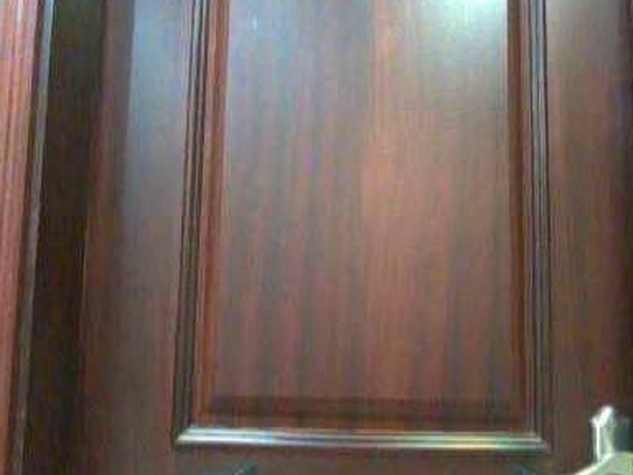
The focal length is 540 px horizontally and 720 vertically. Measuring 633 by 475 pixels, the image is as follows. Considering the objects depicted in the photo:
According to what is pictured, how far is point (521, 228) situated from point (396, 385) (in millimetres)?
215

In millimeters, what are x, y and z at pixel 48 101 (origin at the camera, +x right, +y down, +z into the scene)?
(-282, -106, 600)

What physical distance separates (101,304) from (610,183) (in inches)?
25.12

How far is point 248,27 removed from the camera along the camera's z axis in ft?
2.34

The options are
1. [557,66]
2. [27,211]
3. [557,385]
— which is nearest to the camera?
[27,211]

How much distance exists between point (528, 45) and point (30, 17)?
58.0cm

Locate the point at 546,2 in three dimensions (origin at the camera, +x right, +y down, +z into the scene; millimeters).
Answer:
(303, -231, 698)

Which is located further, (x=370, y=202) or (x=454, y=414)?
(x=370, y=202)

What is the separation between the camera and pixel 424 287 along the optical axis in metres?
0.64

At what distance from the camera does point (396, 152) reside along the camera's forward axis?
67.5 centimetres

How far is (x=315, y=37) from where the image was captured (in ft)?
2.32

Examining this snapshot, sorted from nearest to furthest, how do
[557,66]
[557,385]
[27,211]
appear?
1. [27,211]
2. [557,385]
3. [557,66]

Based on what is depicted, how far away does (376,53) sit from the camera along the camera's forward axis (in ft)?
2.30

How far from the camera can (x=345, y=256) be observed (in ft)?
2.15

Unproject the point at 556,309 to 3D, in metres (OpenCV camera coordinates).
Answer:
(0.295, 0.066, 0.629)

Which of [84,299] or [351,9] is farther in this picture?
[351,9]

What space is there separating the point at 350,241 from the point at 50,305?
0.34m

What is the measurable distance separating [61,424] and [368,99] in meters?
0.46

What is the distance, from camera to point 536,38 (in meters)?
0.69

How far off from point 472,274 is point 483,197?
0.249 feet

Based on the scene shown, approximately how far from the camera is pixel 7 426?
0.53m

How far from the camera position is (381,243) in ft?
2.15
